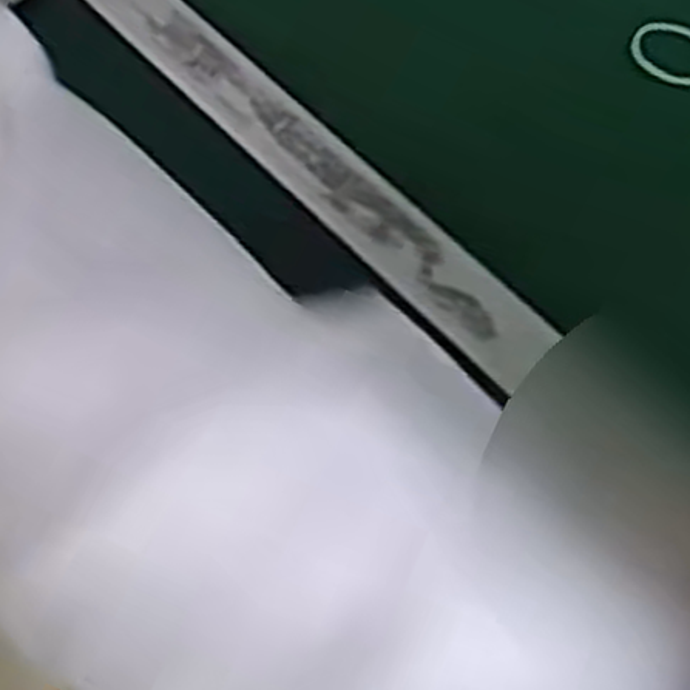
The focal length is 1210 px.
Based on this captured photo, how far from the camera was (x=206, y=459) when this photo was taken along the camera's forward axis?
24.0 cm

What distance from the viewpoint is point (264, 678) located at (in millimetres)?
254

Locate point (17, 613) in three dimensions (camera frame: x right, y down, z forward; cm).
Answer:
(-7.4, 6.1, 27.5)

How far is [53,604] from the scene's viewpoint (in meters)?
0.27

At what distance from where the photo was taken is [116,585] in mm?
256

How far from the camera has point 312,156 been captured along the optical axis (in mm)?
583

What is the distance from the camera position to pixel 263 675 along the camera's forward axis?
9.97 inches

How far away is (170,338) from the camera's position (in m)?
0.24

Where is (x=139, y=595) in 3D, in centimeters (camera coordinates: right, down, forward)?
(-4.3, 5.2, 25.5)

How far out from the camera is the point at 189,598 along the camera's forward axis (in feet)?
0.82

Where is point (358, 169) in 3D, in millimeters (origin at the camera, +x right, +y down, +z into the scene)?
(6, -84, 581)

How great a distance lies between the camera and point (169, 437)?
24.0cm
